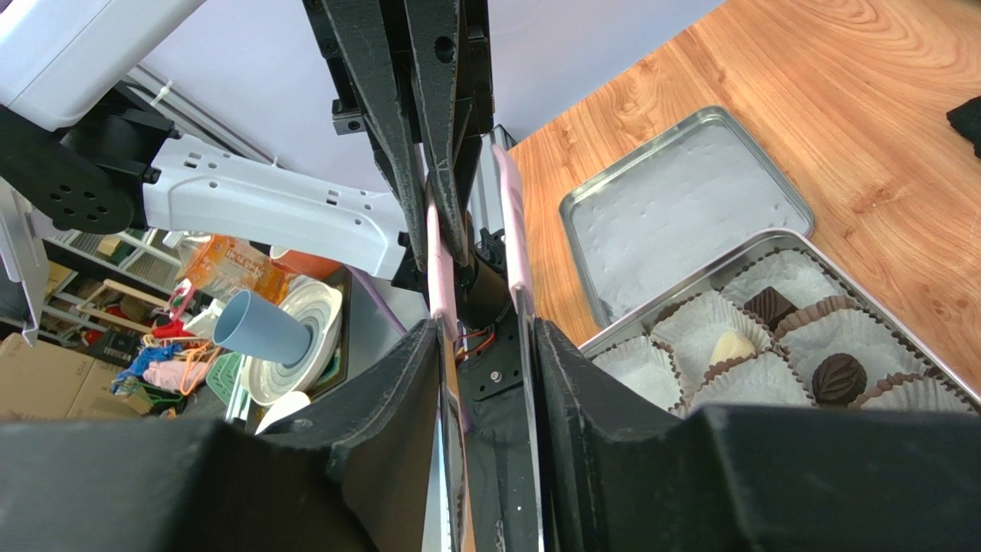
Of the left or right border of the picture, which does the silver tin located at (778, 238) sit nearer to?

right

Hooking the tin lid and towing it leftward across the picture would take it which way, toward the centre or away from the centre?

toward the centre

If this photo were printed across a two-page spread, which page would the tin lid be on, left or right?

right

